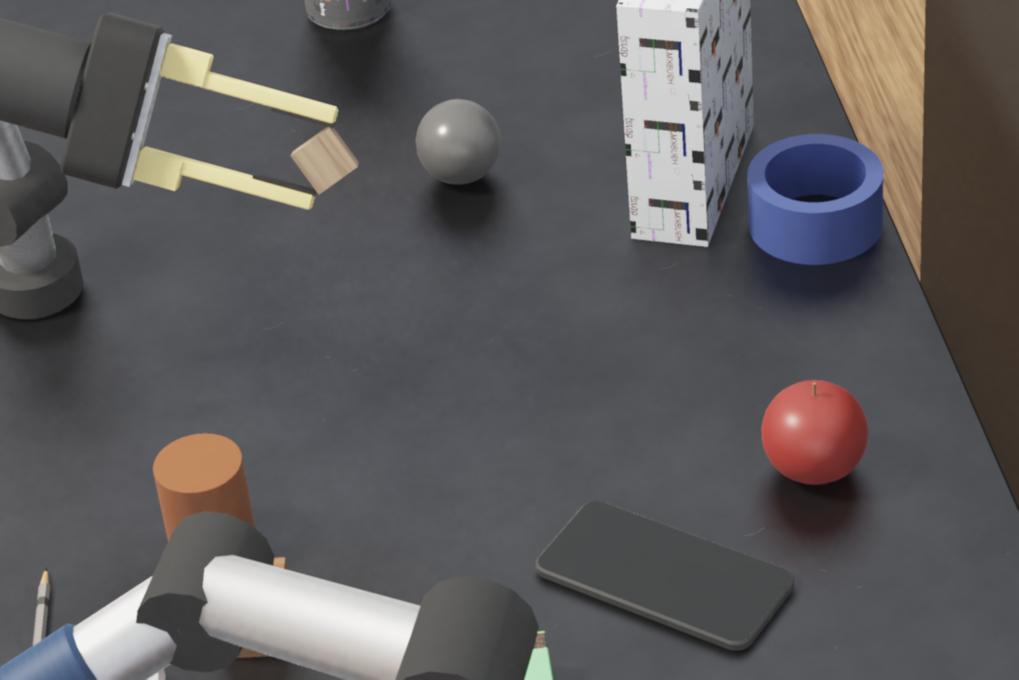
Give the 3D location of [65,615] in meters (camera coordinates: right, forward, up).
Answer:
(-0.294, 1.820, -0.182)

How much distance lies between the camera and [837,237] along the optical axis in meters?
2.037

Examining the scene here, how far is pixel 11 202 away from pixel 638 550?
54.4 cm

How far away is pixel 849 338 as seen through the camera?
1980mm

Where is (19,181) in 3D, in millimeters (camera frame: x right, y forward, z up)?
(-360, 2015, 117)

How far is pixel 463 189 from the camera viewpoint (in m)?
2.162

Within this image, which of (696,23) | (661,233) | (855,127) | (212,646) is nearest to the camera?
(212,646)

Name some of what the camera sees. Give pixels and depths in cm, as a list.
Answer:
- block (325, 159): 181.2 cm

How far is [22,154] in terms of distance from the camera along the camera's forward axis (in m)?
2.016

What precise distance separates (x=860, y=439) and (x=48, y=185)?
63.5cm

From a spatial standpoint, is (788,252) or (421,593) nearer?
(421,593)

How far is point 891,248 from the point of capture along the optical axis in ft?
6.755

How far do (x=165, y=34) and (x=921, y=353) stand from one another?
0.581m

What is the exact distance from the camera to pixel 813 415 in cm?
182.2

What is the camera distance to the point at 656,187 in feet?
6.745

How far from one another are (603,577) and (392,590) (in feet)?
0.460

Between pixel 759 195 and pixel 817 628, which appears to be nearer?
pixel 817 628

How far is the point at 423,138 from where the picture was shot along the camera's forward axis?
2.135 meters
